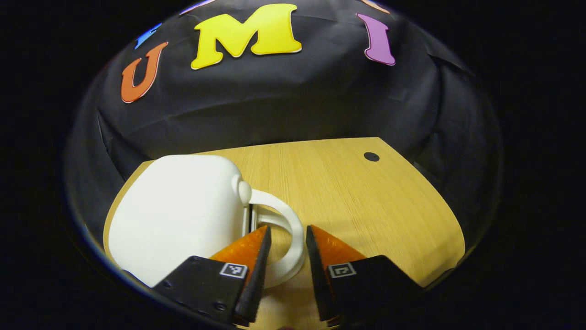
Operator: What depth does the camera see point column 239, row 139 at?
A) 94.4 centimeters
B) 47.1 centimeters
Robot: B
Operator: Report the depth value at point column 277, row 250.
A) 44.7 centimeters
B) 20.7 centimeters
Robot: B
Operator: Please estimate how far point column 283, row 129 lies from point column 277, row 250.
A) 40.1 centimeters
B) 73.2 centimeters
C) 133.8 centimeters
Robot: A
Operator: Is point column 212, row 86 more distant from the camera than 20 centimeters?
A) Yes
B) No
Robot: A
